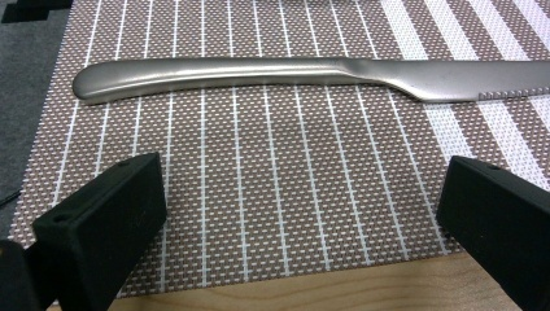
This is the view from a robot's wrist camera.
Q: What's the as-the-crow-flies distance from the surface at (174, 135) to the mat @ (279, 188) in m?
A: Roughly 0.046 metres in a straight line.
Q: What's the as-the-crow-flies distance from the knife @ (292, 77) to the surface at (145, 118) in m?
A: Roughly 0.061 metres in a straight line.
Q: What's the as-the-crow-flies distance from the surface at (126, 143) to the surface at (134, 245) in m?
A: Roughly 0.051 metres in a straight line.
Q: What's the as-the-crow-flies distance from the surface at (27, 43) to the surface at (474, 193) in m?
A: Roughly 1.158 metres in a straight line.
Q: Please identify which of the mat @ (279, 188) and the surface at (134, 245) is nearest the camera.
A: That would be the surface at (134, 245).
